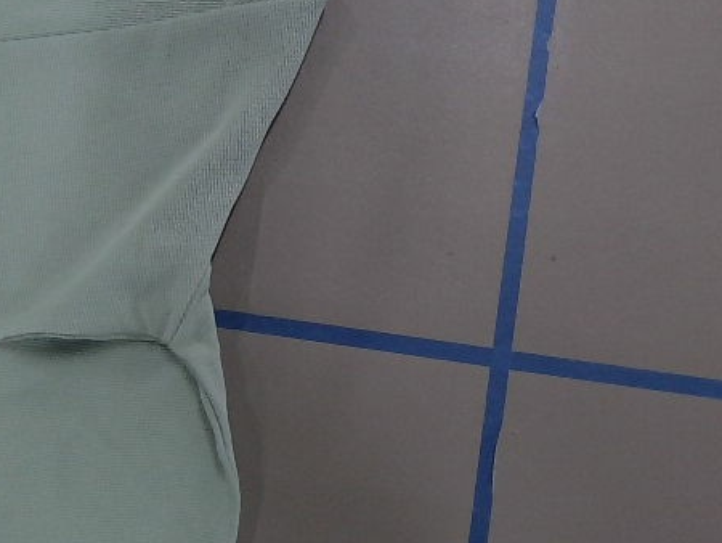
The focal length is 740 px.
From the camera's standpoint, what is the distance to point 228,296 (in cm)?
40.2

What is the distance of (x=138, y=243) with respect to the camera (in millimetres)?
394

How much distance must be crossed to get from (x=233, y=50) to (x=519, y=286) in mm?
203

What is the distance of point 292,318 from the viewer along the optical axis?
0.40 m

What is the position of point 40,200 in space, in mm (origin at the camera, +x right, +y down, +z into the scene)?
(-177, -40, 401)

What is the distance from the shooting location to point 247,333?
400 millimetres

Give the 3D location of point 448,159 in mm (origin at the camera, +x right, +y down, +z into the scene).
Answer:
(48, -61, 407)

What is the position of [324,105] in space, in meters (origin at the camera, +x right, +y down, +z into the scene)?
(-0.020, -0.092, 0.409)

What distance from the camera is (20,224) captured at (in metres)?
0.40

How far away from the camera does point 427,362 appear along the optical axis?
40.1 cm

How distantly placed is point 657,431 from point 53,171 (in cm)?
35.4

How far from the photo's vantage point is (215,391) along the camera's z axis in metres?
0.39

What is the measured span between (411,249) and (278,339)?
0.09m

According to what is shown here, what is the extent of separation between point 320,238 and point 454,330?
88 mm

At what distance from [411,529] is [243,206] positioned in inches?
7.62

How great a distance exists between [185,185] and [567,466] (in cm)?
25.1

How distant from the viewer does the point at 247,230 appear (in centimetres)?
40.4

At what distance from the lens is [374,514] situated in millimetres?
395
